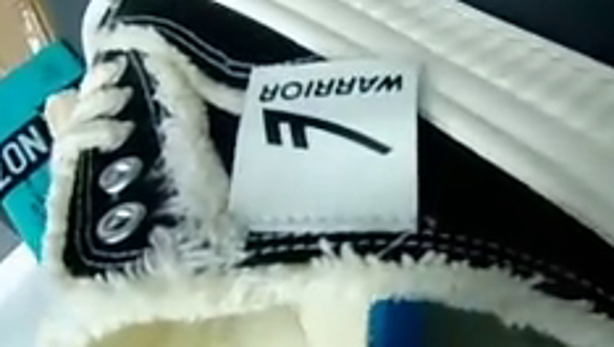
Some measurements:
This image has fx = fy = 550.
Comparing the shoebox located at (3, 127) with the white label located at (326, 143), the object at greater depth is the shoebox.
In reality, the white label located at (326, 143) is 3.5 cm wide.
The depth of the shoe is 8.8 cm.
